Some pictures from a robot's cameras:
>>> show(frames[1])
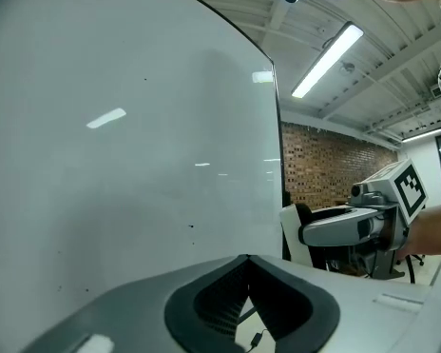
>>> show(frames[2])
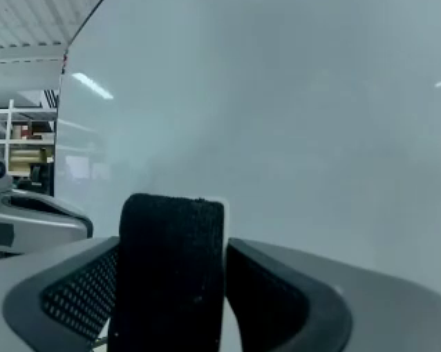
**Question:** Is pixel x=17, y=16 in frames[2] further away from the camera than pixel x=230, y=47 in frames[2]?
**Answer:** yes

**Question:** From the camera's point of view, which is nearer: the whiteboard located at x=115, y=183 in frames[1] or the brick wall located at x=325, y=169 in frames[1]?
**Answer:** the whiteboard

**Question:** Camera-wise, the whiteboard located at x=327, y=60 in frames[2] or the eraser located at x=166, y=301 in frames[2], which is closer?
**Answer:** the eraser

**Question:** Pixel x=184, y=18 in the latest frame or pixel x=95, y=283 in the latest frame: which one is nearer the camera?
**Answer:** pixel x=95, y=283 in the latest frame

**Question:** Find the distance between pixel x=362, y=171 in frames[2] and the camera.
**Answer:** 0.18 meters

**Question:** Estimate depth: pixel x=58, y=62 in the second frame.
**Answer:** 2.42 meters

